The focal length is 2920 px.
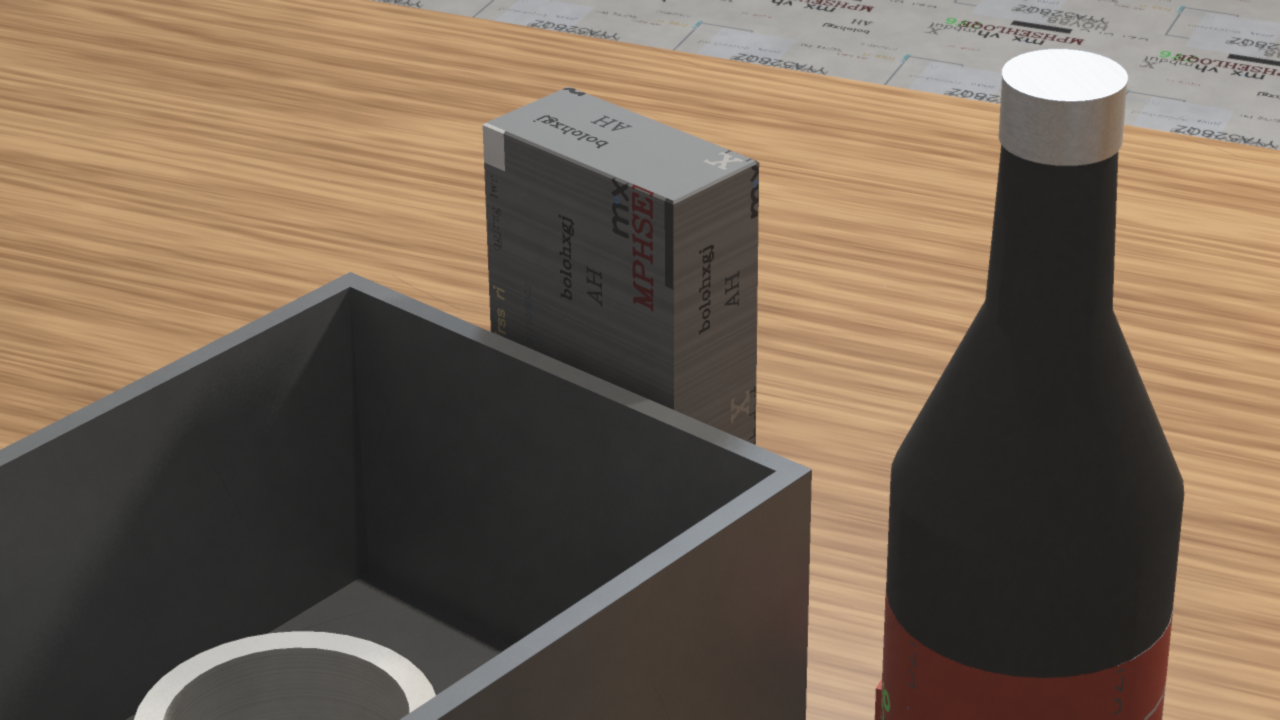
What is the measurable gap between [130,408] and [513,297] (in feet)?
0.432

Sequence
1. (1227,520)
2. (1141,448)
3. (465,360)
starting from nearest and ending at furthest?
1. (1141,448)
2. (465,360)
3. (1227,520)

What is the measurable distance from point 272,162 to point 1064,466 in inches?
27.35

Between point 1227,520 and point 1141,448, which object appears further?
point 1227,520

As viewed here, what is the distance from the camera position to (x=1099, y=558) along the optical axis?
28.68 inches

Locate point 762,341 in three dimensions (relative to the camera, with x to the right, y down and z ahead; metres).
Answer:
(0.050, -0.008, 1.201)

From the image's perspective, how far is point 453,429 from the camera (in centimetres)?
98.6

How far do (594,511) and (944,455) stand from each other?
236mm

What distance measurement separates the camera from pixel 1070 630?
73.8cm

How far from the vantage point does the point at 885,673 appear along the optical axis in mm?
785

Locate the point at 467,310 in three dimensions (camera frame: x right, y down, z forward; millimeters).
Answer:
(-72, -21, 1226)

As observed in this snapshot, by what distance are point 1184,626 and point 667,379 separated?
0.223m

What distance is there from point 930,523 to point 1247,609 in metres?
0.328

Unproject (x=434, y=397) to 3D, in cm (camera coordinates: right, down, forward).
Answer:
(-6.9, 1.3, 98.6)

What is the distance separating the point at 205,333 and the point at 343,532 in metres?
0.206

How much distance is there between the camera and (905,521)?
2.458 ft

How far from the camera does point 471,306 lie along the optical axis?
1229mm

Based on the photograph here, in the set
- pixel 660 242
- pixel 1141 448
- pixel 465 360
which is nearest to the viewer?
pixel 1141 448

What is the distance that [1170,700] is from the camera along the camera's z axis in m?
0.985

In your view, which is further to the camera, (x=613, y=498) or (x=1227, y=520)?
(x=1227, y=520)

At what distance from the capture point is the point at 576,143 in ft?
3.058

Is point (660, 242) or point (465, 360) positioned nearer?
point (660, 242)

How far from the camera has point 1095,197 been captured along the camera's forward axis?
27.75 inches
